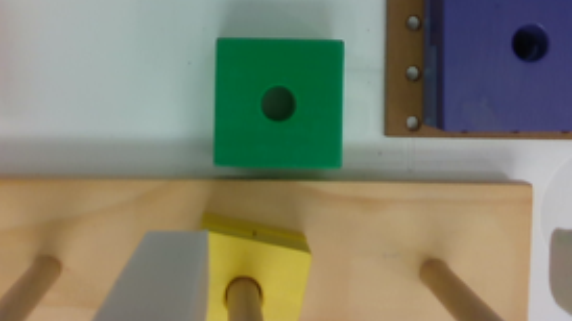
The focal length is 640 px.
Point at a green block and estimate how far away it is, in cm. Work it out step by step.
Location: (278, 86)
Opposite edges: (215, 102), (340, 104)
Size in the image = sqrt((340 - 215)^2 + (104 - 102)^2) = 125 px
Real size: about 5.8 cm
Distance = focal length * real size / size in the image = 640 * 5.8 / 125 = 29.7 cm
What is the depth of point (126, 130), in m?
0.325
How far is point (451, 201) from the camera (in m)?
0.311
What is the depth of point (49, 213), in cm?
30.8
